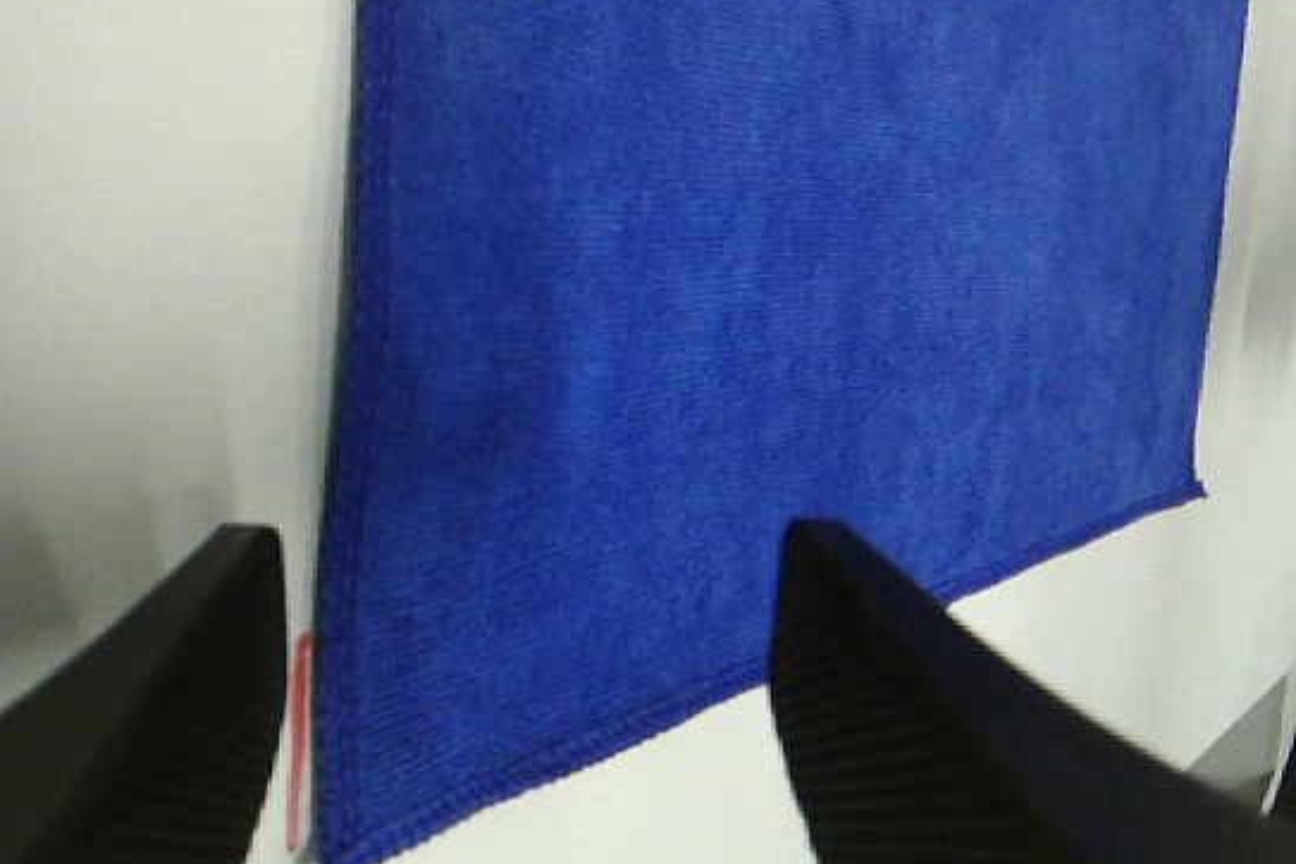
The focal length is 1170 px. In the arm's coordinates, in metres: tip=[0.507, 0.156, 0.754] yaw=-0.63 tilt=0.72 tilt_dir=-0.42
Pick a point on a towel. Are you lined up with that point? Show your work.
Towel: pixel (772, 208)
Spot straight below the gripper: (343, 504)
Gap right in the image ≈ 0.093 m
Gap up in the image ≈ 0.028 m
Image right, in the arm's axes = (cos(yaw), sin(yaw)) = (cos(-0.63), sin(-0.63)) = (0.808, -0.589)
Image up, in the arm's axes = (-sin(yaw), cos(yaw)) = (0.589, 0.808)
Move = gap right * image right + gap up * image up = 0.093 * (0.808, -0.589) + 0.028 * (0.589, 0.808) = (0.092, -0.032) m
Goal = tip + move = (0.507, 0.156) + (0.092, -0.032) = (0.599, 0.124) m
Distance to move = sqrt(0.092^2 + (-0.032)^2) = 0.097 m
Lined up (within 0.02 m)? 0.097 >= 0.02, so no
